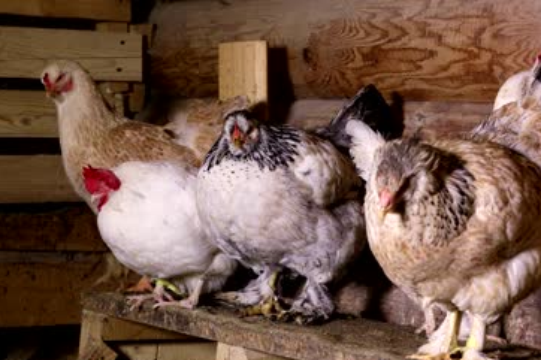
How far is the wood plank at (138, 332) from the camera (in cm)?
342.8
